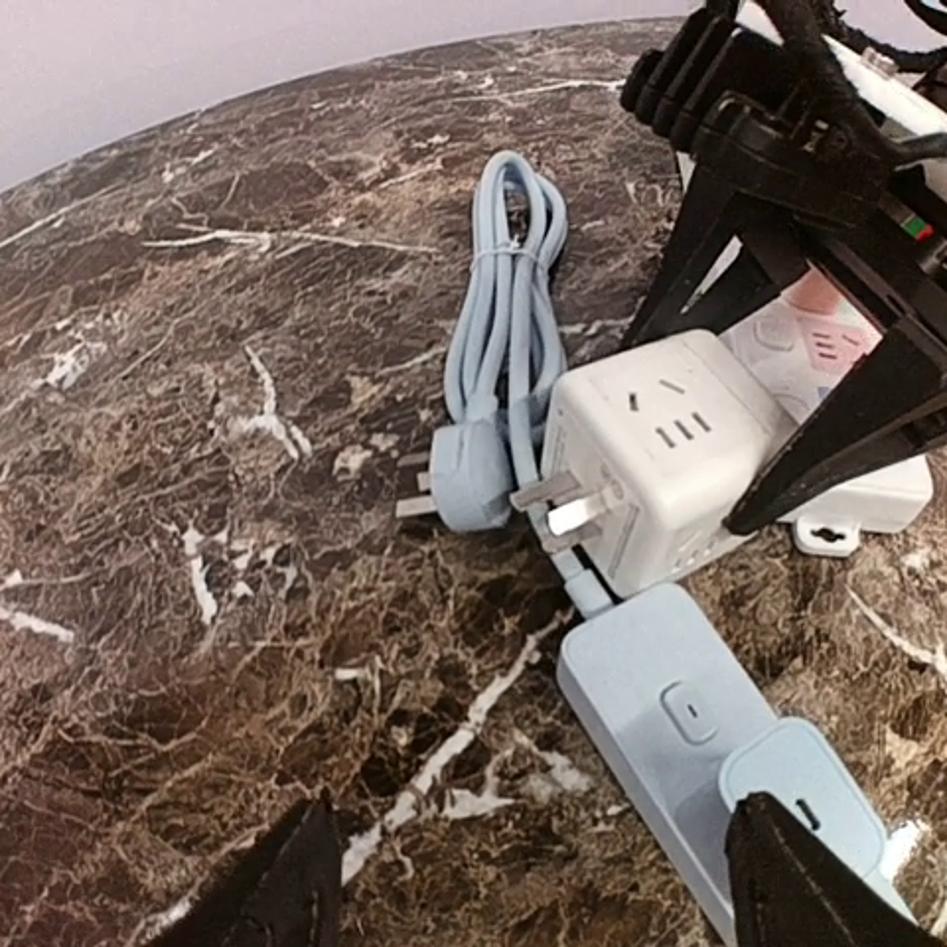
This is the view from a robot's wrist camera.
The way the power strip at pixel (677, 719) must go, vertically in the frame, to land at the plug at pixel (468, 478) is up.
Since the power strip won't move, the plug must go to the right in the image to meet it.
